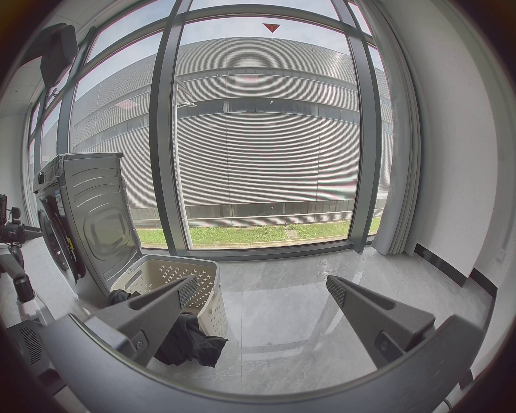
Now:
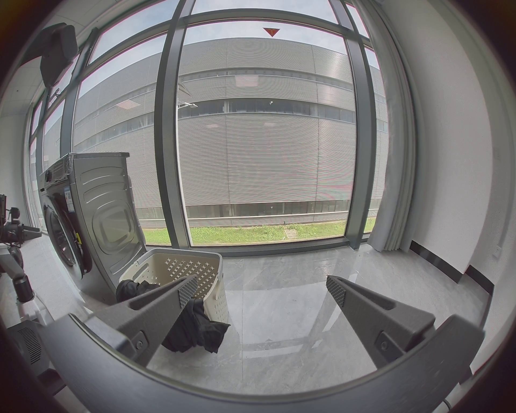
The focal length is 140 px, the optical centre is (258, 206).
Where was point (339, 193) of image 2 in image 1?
[340, 193]
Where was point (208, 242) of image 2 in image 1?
[209, 242]
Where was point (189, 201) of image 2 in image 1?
[189, 201]
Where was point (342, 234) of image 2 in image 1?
[345, 236]
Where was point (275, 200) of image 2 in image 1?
[276, 201]
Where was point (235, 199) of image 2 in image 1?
[236, 199]
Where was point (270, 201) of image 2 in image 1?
[271, 203]
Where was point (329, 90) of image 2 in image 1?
[330, 90]
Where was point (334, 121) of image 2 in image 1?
[335, 121]
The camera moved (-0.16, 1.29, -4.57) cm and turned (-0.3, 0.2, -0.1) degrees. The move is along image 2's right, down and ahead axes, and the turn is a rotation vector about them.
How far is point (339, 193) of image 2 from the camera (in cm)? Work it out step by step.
In image 1: (340, 193)
Lens distortion: too large to triangulate
Depth by eye ≈ 107.7 cm
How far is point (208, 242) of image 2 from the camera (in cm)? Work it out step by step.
In image 1: (209, 242)
Lens distortion: small
Without the rotation = (209, 242) rotated by (0.3, -0.2, 0.1) degrees = (208, 241)
Parallax in y = 241 − 242 = -1 px, too small to triangulate
Depth by eye ≈ 110.9 cm
